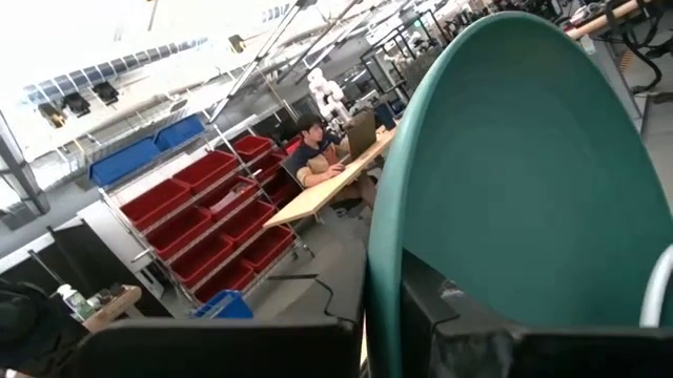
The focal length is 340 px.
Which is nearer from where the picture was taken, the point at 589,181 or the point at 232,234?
the point at 589,181

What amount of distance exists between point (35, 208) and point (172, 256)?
1803 millimetres

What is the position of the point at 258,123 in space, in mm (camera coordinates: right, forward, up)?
(-1153, 4859, 956)

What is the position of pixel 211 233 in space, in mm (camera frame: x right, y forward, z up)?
(-1243, 3310, -435)

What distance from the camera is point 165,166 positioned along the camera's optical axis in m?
3.289

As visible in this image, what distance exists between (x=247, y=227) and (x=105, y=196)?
1.287m

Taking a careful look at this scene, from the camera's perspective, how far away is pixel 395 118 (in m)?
2.951

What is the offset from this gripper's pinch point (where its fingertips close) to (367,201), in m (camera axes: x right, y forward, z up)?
(0.226, 2.605, -0.074)

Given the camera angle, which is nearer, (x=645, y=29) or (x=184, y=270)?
(x=645, y=29)

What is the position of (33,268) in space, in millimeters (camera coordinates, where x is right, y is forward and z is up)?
(-2941, 3211, -761)

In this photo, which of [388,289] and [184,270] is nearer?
[388,289]

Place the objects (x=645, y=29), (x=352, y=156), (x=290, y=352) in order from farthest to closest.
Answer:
(x=352, y=156) > (x=645, y=29) > (x=290, y=352)

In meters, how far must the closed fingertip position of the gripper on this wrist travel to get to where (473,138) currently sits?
0.073

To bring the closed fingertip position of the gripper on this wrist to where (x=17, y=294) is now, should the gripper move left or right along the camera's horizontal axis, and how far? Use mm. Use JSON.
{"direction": "left", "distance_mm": 288}

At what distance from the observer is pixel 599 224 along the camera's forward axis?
17.7 cm

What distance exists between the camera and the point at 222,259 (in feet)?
10.678

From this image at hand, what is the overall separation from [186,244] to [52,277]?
140.4 cm

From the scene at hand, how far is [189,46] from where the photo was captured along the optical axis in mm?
3860

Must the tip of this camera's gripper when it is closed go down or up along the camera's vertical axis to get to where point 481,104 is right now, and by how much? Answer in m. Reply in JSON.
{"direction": "up", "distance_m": 0.056}

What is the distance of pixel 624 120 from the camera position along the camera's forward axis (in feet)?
0.584

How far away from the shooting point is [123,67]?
137.63 inches

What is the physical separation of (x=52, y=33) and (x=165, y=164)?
4.709ft

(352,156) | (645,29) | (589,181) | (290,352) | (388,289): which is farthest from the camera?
(352,156)

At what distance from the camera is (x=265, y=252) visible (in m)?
3.543

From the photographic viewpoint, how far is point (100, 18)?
3169mm

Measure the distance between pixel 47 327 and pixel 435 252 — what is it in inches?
13.73

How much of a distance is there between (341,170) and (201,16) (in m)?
2.914
